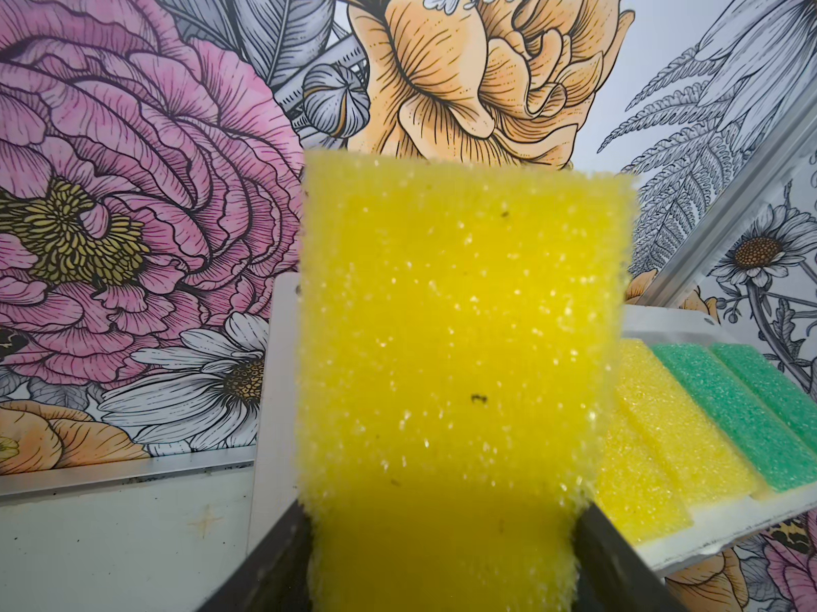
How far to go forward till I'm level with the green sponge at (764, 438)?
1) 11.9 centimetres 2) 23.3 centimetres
1)
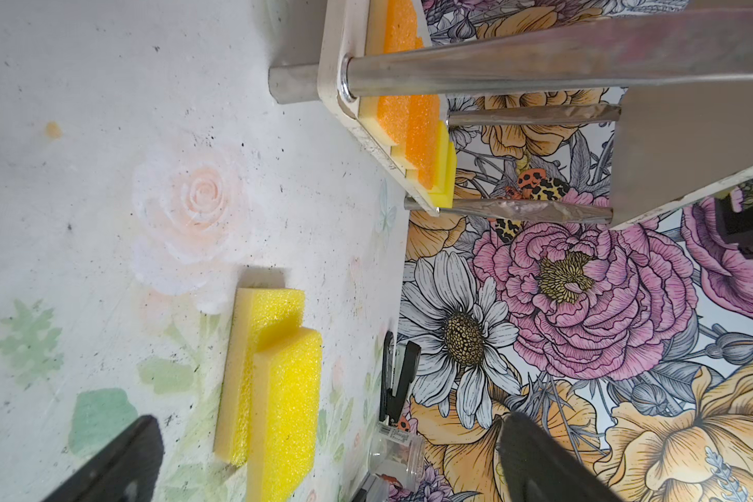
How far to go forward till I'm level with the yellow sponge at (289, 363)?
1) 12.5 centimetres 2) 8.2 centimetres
1)
